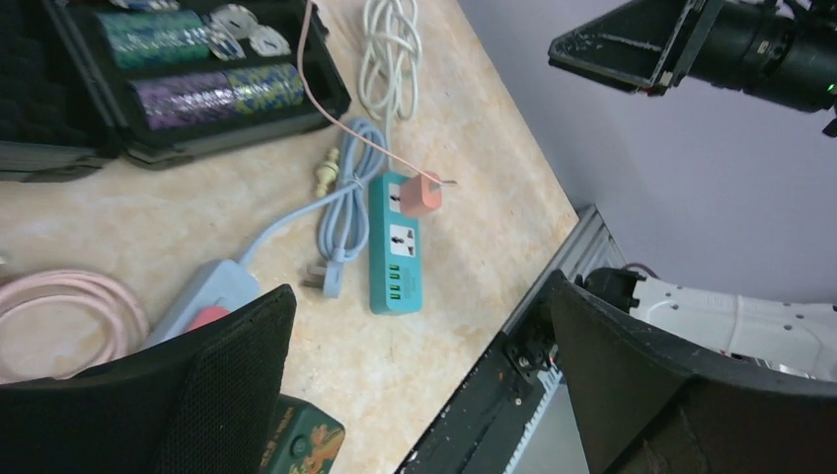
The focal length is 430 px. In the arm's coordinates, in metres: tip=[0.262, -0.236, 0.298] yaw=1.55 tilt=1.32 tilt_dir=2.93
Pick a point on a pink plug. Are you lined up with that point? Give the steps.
Pink plug: at (419, 190)
Spot straight below the gripper: (221, 360)
Offset right in the picture ≈ 0.156 m
Offset up in the picture ≈ 0.185 m
Picture right, in the arm's axes = (cos(yaw), sin(yaw)) = (cos(1.55), sin(1.55)) = (0.021, 1.000)
Picture up, in the arm's axes = (-sin(yaw), cos(yaw)) = (-1.000, 0.021)
Move = offset right × picture right + offset up × picture up = 0.156 × (0.021, 1.000) + 0.185 × (-1.000, 0.021) = (-0.182, 0.160) m
Goal = tip + move = (0.262, -0.236) + (-0.182, 0.160) = (0.080, -0.076) m
Distance to move = √((-0.182)² + 0.160²) = 0.242 m
Lined up (within 0.02 m)? 0.242 ≥ 0.02, so no
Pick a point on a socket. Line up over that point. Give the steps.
Socket: at (396, 296)
Spot straight below the gripper: (221, 360)
Offset right in the picture ≈ 0.156 m
Offset up in the picture ≈ 0.074 m
Picture right, in the arm's axes = (cos(yaw), sin(yaw)) = (cos(1.55), sin(1.55)) = (0.021, 1.000)
Picture up, in the arm's axes = (-sin(yaw), cos(yaw)) = (-1.000, 0.021)
Move = offset right × picture right + offset up × picture up = 0.156 × (0.021, 1.000) + 0.074 × (-1.000, 0.021) = (-0.071, 0.158) m
Goal = tip + move = (0.262, -0.236) + (-0.071, 0.158) = (0.191, -0.078) m
Distance to move = √((-0.071)² + 0.158²) = 0.173 m
Lined up to begin with (within 0.02 m)? 0.173 ≥ 0.02, so no
